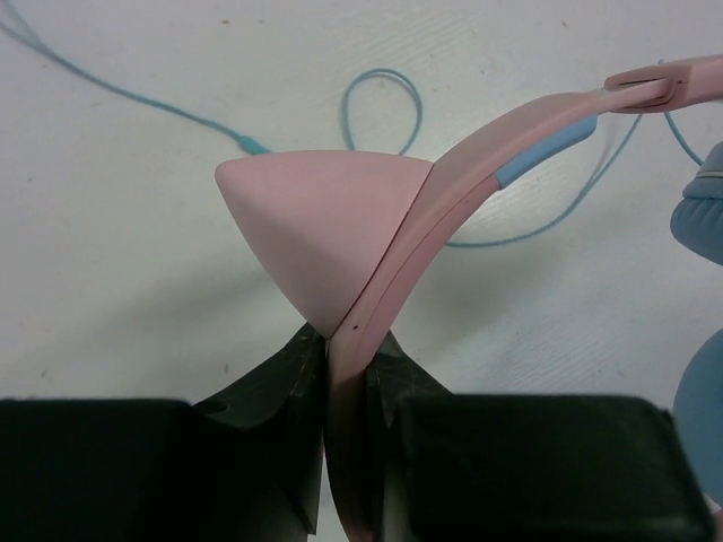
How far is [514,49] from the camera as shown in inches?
11.28

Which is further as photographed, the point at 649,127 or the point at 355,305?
the point at 649,127

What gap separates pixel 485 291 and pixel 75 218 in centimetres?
25.3

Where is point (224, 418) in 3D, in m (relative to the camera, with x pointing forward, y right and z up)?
(0.065, -0.020, -0.022)

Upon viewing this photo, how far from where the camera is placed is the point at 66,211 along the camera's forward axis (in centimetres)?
25.4

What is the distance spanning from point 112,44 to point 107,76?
19 mm

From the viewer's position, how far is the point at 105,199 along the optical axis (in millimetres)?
256

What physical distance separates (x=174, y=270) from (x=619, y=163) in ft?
0.985

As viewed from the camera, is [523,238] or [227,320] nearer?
[227,320]

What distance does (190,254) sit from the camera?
0.263 metres

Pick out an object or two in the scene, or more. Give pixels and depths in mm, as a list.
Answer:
- pink bump [310, 220]: 96 mm
- pink headband [453, 181]: 91 mm

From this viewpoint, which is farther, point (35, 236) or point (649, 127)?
point (649, 127)

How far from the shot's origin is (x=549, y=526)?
2.7 centimetres

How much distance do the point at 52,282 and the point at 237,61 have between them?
17.0 cm

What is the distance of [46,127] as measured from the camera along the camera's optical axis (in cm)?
25.2

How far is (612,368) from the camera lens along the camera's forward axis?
29.7 cm

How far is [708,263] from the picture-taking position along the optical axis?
1.001 ft

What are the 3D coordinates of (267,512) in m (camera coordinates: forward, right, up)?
(0.064, -0.013, -0.036)
